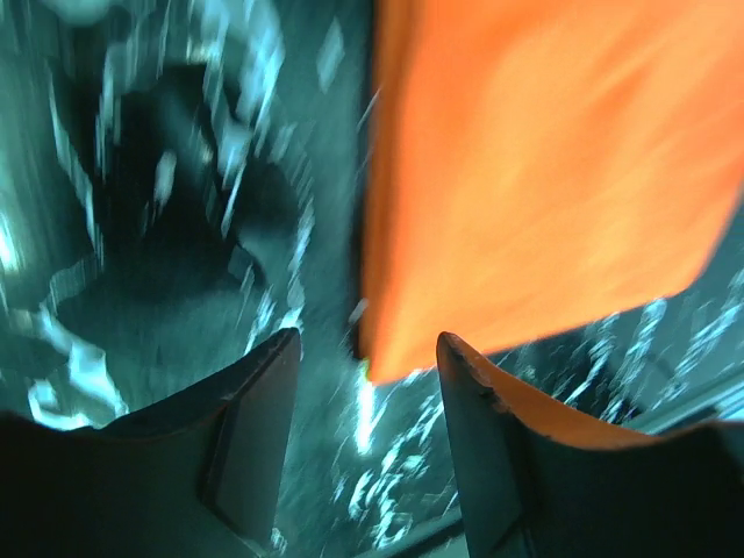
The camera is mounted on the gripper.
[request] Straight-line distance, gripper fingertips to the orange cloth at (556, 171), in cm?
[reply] about 10.3 cm
